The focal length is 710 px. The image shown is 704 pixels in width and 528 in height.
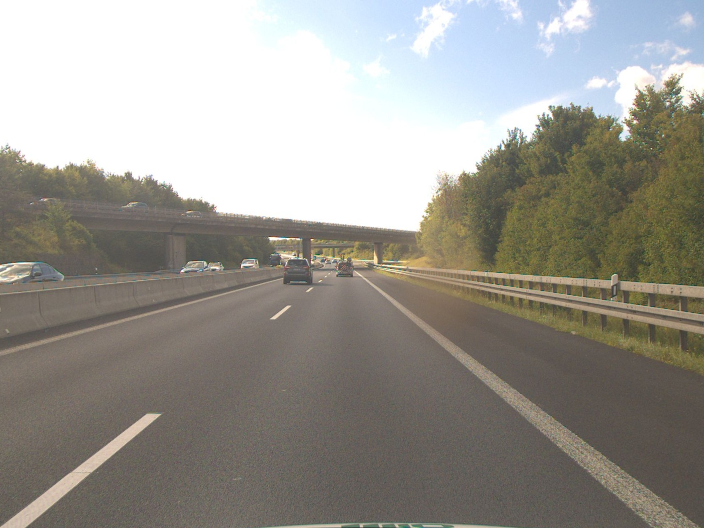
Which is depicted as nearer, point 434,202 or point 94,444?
point 94,444

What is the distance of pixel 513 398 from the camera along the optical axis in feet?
26.9

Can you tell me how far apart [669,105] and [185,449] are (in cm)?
2635

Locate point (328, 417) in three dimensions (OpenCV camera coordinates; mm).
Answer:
(-240, 1471, 7149)

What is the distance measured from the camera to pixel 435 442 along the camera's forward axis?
6.16 metres

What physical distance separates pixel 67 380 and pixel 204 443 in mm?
3955

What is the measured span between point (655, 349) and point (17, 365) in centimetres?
1029

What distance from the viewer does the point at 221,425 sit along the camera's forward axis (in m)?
6.82

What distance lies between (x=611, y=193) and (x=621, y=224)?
257cm

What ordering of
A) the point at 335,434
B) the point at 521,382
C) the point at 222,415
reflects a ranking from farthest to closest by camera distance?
the point at 521,382, the point at 222,415, the point at 335,434

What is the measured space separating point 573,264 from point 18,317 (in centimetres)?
2160

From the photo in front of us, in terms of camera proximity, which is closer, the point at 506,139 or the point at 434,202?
the point at 506,139

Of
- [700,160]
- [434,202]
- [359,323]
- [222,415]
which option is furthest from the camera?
[434,202]

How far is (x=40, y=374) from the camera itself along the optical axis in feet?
31.8

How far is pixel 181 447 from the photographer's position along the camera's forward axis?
237 inches

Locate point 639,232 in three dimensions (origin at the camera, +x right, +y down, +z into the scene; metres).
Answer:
(9.16, -0.94, 22.51)

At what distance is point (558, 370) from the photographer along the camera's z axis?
10329mm

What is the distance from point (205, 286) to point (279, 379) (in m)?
25.2

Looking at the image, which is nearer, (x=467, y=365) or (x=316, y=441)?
(x=316, y=441)

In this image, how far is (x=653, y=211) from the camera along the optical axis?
21.0 metres

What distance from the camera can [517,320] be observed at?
1915cm

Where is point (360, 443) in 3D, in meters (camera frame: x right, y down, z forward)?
(0.07, 1.49, 6.19)

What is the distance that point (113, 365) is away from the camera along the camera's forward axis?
34.8 feet
